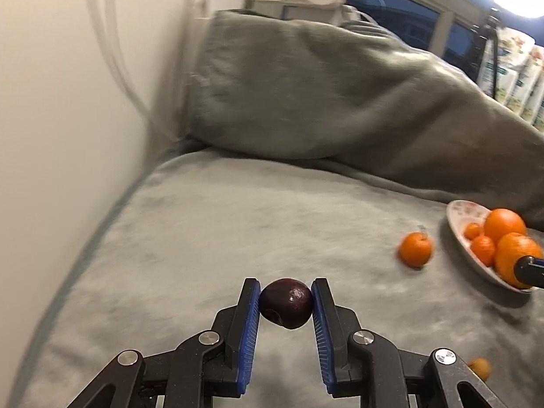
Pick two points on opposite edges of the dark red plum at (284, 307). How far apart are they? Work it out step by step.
True size: about 2.0 cm
Edge pixels: (278, 325), (295, 279)
Size in pixels = sqrt((295 - 278)^2 + (325 - 279)^2) = 49 px
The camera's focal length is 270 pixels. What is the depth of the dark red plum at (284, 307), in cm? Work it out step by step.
Distance = focal length * true size / size in pixels = 270 * 2.0 / 49 = 11.0 cm
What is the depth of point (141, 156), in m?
0.283
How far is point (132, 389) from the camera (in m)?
0.052
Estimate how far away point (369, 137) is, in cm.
33.5
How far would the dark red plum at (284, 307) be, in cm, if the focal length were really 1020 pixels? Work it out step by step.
Distance = focal length * true size / size in pixels = 1020 * 2.0 / 49 = 41.6 cm
